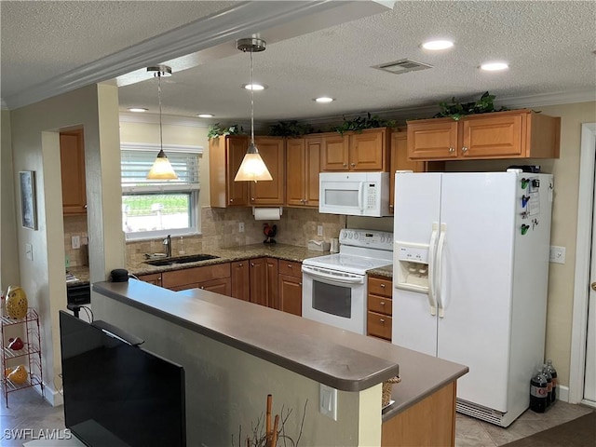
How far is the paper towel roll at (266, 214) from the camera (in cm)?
565.6
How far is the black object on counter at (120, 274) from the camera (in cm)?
286.1
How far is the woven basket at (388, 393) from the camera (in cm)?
174.6
